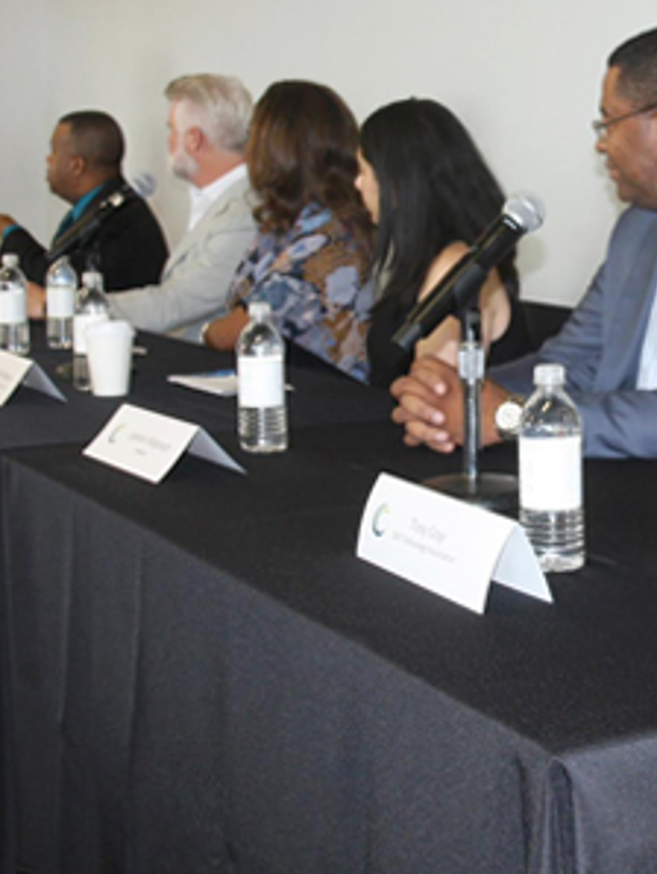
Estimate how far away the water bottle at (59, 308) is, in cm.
338.6
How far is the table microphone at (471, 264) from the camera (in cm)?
171.0
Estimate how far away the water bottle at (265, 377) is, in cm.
212.3
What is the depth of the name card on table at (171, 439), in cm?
196.5
